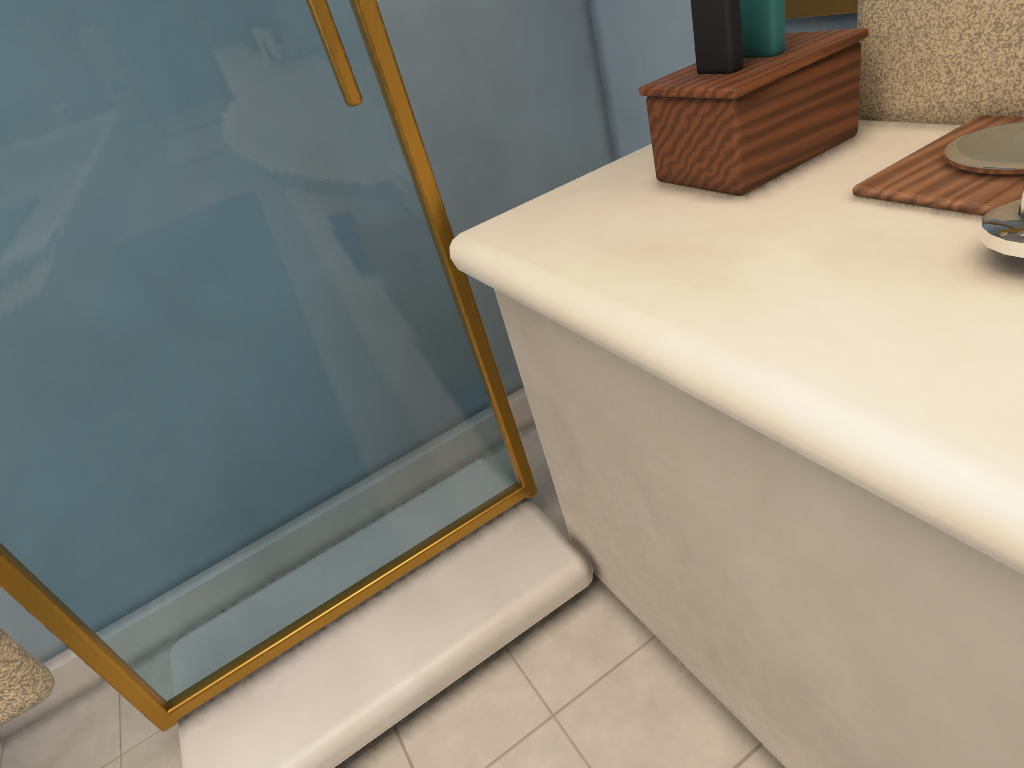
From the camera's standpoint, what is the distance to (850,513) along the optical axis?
2.177 ft

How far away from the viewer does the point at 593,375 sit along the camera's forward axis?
103.5 cm

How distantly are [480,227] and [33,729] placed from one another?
1785 millimetres

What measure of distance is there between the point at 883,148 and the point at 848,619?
72.3cm

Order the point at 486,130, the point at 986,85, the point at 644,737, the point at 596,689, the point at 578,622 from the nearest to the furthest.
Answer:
the point at 986,85, the point at 644,737, the point at 596,689, the point at 578,622, the point at 486,130

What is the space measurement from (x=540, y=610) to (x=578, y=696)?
0.656 ft

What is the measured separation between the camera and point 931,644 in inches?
25.78

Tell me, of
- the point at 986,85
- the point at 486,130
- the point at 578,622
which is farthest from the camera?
the point at 486,130

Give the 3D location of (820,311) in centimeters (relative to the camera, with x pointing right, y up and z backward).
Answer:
(33.6, 7.9, -69.2)

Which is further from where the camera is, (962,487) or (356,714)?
(356,714)

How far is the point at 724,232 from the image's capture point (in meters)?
0.909

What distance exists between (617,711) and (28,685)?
1055 mm

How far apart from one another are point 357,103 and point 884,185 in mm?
848

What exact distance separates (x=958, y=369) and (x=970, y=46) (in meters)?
0.672

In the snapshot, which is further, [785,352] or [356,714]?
[356,714]

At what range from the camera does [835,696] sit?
872mm

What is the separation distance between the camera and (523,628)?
1.485 m

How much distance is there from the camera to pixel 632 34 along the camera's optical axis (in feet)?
5.564

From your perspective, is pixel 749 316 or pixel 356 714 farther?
pixel 356 714

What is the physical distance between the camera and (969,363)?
1.868 feet

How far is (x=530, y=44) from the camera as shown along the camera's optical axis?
5.705ft

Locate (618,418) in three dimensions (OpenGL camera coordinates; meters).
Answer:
(0.173, -0.056, -1.033)

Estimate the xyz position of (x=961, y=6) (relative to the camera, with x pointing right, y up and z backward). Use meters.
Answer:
(0.654, 0.549, -0.924)
